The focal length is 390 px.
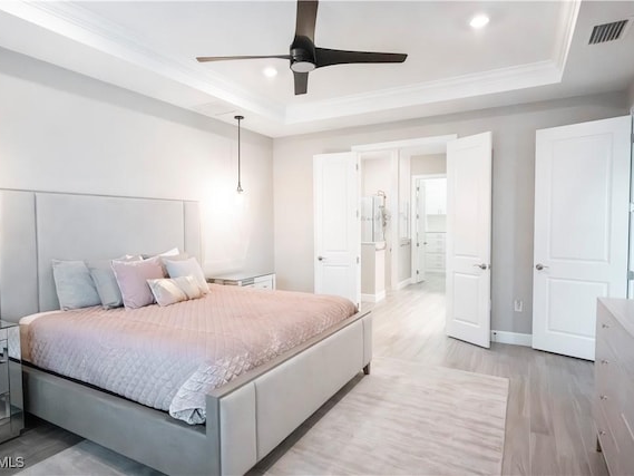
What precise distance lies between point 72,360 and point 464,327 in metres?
3.67

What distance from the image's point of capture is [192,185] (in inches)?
170

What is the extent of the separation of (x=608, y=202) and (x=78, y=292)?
452 centimetres

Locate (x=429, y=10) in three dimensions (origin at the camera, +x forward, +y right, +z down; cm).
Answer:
(266, 76, -155)

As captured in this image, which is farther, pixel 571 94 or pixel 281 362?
pixel 571 94

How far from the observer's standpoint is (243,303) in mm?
3011

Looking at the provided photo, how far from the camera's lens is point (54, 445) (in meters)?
2.22

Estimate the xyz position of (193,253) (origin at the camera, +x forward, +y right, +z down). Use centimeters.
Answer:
(421, -137, 17)

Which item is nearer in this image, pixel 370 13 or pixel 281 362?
pixel 281 362

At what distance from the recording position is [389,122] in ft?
15.8

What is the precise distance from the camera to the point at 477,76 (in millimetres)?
3817

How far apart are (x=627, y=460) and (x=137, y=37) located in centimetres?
382

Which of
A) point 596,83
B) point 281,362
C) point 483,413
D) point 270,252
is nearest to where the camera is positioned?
point 281,362

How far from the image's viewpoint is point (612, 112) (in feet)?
12.4

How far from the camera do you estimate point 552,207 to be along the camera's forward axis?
3820 millimetres

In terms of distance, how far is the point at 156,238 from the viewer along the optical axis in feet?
12.4

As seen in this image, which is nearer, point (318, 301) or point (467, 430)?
point (467, 430)

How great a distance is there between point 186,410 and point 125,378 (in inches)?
18.7

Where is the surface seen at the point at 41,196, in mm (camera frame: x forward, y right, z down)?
(2855, -2085, -312)

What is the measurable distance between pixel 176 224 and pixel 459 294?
3.17m

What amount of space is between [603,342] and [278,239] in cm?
424

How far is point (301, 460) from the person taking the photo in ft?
6.92

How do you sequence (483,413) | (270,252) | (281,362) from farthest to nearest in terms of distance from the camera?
(270,252) → (483,413) → (281,362)
